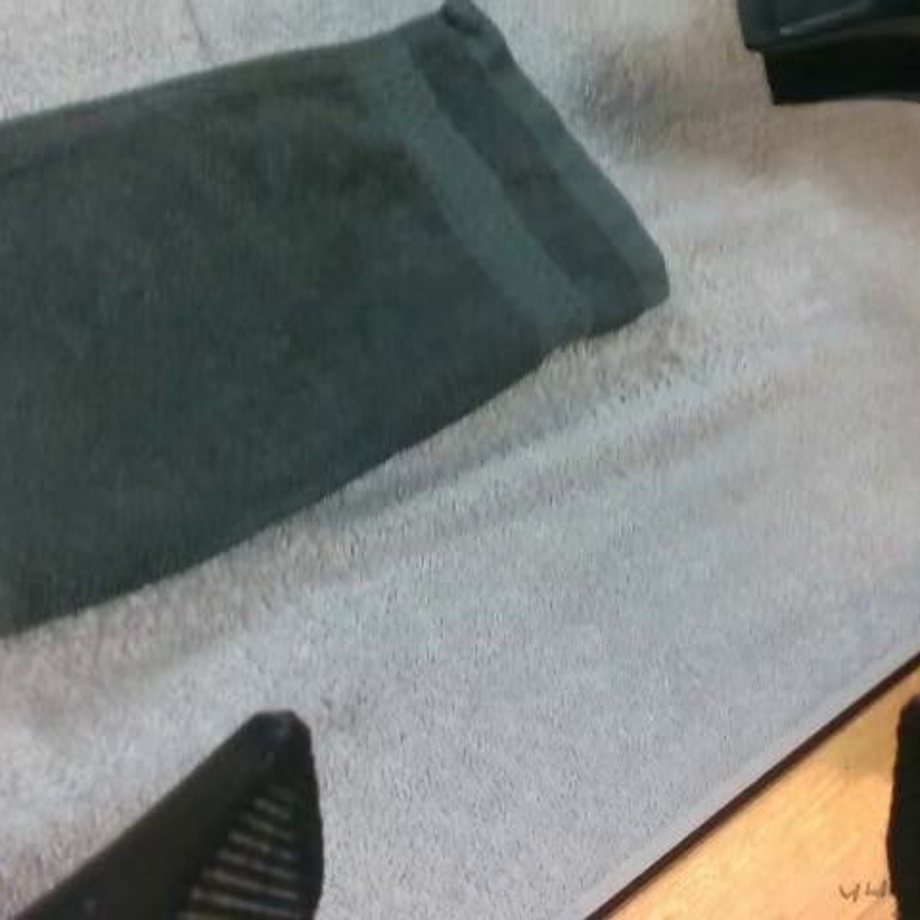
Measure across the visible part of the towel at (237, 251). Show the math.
Physical size ≈ 15.0 cm
Endpoints: (180, 82), (321, 495)
Apparent size = √((321 − 180)² + (495 − 82)²) = 436 px
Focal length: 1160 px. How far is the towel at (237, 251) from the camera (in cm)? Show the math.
Depth = focal length × physical size ÷ apparent size = 1160 × 15.0 ÷ 436 = 39.9 cm
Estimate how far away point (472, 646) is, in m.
0.389
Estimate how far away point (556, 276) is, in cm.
45.5
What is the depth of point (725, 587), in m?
0.453
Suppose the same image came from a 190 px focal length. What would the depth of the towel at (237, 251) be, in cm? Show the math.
Depth = focal length × physical size ÷ apparent size = 190 × 15.0 ÷ 436 = 6.5 cm
